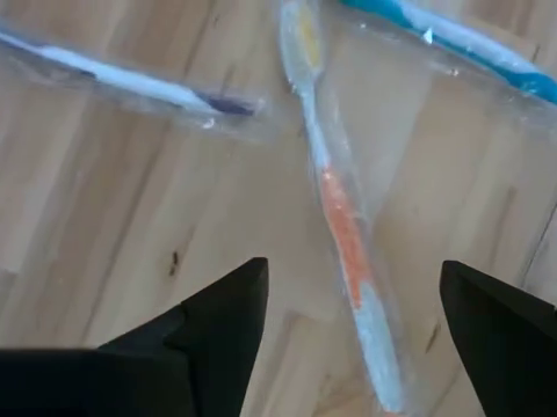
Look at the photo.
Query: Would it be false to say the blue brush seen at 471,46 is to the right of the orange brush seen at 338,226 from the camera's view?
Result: no
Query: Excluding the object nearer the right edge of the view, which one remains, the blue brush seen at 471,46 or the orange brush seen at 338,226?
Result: the orange brush
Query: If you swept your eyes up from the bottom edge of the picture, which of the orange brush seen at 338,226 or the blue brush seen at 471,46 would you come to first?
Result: the orange brush
